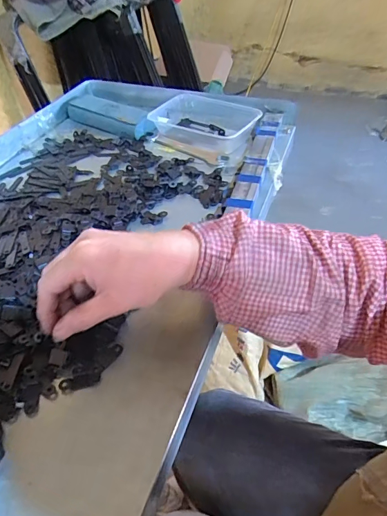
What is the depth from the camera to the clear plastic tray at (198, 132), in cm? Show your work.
Opposite edges: (148, 114), (247, 142)
Actual span parallel to the image plane ≈ 16.5 cm
Span in pixels = √((247 - 148)² + (142 - 114)²) = 103 px
Focal length ≈ 400 px
Depth = focal length · actual span / span in pixels = 400 · 16.5 / 103 = 64.1 cm
